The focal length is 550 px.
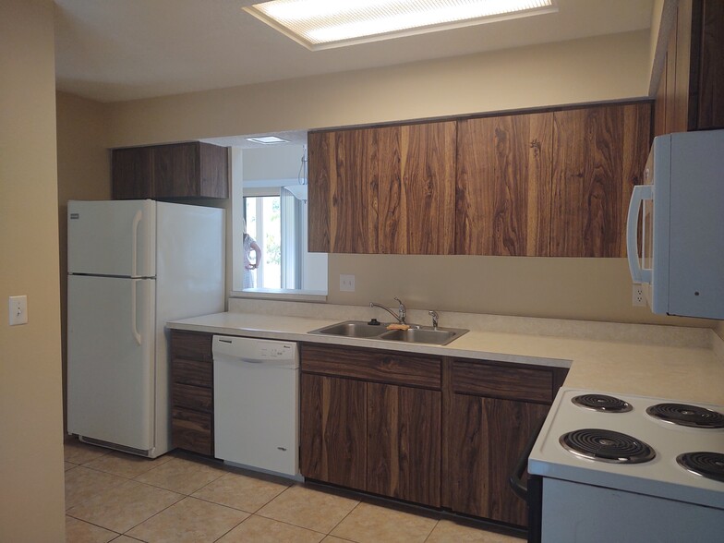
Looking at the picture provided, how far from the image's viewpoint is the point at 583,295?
2.98 metres

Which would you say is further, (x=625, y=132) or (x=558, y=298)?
(x=558, y=298)

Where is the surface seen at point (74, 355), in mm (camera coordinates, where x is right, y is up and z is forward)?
(-1868, -549, 3596)

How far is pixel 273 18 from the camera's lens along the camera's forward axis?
2480 mm

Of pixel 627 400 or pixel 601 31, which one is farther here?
pixel 601 31

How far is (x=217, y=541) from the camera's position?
255 cm

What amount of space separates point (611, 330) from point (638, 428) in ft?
4.73

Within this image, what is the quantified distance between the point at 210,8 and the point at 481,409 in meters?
2.15

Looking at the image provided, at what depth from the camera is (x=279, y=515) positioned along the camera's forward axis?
2789 mm

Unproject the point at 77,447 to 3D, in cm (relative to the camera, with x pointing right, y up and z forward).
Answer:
(-187, -115, 363)

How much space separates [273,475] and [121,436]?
1.02 meters

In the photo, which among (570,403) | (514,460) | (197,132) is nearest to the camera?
(570,403)

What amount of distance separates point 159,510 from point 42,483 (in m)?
0.75

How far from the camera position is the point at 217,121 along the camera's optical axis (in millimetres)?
3611

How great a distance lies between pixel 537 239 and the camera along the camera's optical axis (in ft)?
9.07

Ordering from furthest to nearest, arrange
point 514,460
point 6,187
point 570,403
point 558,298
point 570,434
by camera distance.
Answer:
point 558,298, point 514,460, point 6,187, point 570,403, point 570,434

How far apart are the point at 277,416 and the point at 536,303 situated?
1587 millimetres

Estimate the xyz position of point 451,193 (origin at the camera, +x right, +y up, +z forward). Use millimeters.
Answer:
(474, 415, 2945)

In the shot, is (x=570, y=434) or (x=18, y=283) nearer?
(x=570, y=434)

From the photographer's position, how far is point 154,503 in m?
2.90

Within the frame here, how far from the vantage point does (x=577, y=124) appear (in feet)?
8.77

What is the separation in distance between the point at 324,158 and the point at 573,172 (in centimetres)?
140

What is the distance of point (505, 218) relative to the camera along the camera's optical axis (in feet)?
9.28
